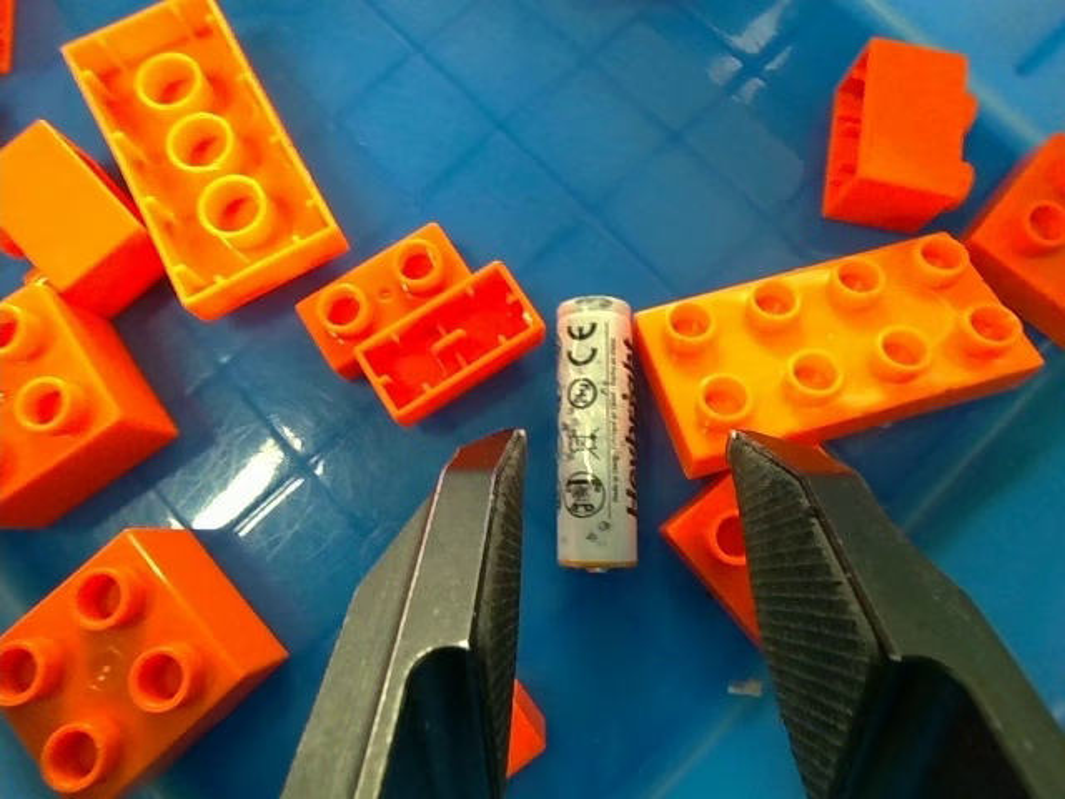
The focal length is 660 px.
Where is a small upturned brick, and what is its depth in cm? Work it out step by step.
Location: (451, 340)
Edge pixels: (374, 390), (522, 294)
Apparent span = sqrt((522 - 374)^2 + (390 - 294)^2) = 176 px
Physical span ≈ 3.2 cm
Depth = focal length * physical span / apparent span = 660 * 3.2 / 176 = 12.0 cm
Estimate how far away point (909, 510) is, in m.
0.117
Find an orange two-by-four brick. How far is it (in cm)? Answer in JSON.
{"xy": [831, 358], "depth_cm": 11.0}
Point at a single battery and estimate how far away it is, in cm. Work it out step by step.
Location: (596, 433)
Edge pixels: (597, 297), (597, 568)
Apparent span = 568 - 297 = 271 px
Physical span ≈ 4.7 cm
Depth = focal length * physical span / apparent span = 660 * 4.7 / 271 = 11.4 cm
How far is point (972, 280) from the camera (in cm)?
11.6
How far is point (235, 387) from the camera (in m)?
0.128
